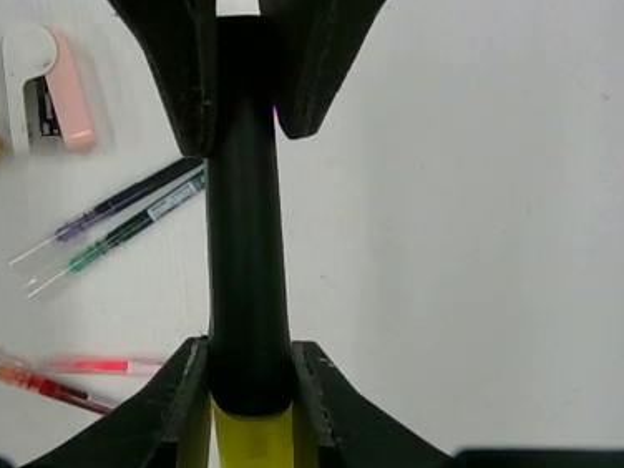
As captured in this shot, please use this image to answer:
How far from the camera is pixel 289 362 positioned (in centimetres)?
13.1

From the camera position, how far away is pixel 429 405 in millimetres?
447

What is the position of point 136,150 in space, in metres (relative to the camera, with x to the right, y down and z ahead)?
(-0.097, -0.046, 0.356)

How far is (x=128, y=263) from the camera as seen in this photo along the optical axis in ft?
1.21

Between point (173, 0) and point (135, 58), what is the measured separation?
28.9 centimetres

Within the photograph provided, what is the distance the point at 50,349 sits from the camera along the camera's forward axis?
0.37m

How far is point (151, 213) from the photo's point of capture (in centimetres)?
36.4

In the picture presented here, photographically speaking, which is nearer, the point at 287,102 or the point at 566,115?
the point at 287,102

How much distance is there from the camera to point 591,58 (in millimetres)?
421

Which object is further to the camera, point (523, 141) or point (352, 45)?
point (523, 141)

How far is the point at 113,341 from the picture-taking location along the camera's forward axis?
14.80 inches

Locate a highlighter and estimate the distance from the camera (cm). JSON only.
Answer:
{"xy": [254, 263], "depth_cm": 12.4}

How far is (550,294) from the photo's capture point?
453mm

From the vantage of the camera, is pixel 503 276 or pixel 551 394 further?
pixel 551 394

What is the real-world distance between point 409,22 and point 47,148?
21.5cm

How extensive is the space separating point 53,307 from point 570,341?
0.34 m

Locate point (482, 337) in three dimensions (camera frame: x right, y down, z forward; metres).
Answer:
(0.113, 0.069, 0.446)

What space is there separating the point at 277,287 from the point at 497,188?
32.2 cm
